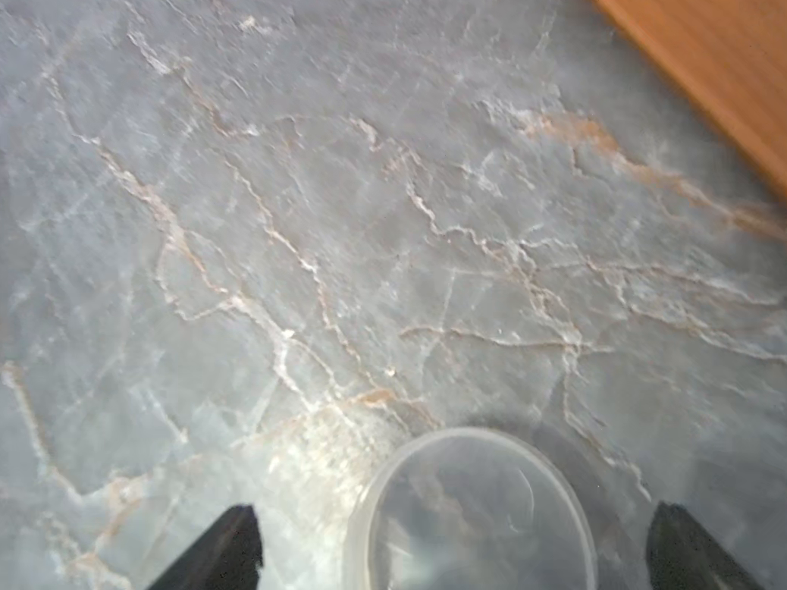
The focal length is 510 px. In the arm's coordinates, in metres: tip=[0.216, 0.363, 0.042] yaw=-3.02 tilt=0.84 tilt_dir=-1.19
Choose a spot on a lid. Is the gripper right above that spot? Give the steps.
Lid: at (473, 571)
Going straight down, the gripper lands at: (483, 521)
Offset right in the picture ~ -0.002 m
Offset up in the picture ~ -0.010 m
Picture right, in the arm's axes = (cos(yaw), sin(yaw)) = (cos(-3.02), sin(-3.02)) = (-0.993, -0.121)
Picture up, in the arm's axes = (-sin(yaw), cos(yaw)) = (0.121, -0.993)
Move = offset right * picture right + offset up * picture up = -0.002 * (-0.993, -0.121) + (-0.010) * (0.121, -0.993) = (0.001, 0.010) m
Target = tip + move = (0.216, 0.363) + (0.001, 0.010) = (0.217, 0.373) m
Distance to move = sqrt(0.001**2 + 0.010**2) = 0.010 m
Lined up (within 0.02 m)? 0.010 < 0.02, so yes
